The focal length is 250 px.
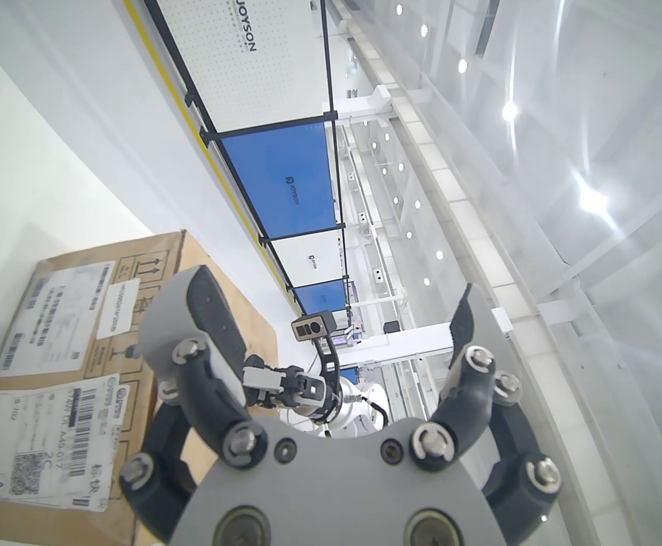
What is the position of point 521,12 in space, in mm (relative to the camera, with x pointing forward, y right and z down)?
(6324, 5535, -7638)

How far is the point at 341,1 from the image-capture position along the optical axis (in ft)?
34.985

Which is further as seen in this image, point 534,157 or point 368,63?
point 368,63

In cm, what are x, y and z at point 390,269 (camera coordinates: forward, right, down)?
(988.7, 233.3, -13.9)

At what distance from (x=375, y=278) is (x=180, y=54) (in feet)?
27.976

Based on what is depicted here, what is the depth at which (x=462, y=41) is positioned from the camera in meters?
8.274

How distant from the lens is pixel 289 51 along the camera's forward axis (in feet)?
5.816

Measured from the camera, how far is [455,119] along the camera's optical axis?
9.511m

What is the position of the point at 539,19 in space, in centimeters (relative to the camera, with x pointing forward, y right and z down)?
(591.1, 574.0, -705.6)

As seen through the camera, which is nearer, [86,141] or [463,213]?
[86,141]

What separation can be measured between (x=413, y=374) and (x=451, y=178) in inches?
306.93

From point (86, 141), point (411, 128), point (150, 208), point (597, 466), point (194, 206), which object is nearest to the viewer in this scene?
point (86, 141)

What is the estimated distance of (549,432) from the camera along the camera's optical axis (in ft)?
21.893

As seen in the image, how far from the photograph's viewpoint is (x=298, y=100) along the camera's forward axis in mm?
2067

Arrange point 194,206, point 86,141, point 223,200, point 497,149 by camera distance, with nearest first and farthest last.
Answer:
point 86,141 < point 194,206 < point 223,200 < point 497,149

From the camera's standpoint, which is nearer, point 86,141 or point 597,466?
point 86,141

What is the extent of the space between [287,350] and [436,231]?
8.110 m

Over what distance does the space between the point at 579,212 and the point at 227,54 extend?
906.5cm

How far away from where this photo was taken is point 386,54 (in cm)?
1072.7

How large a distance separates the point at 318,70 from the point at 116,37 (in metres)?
1.277

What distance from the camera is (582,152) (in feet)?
19.774

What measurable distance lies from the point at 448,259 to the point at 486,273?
164.0cm

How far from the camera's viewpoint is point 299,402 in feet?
1.037
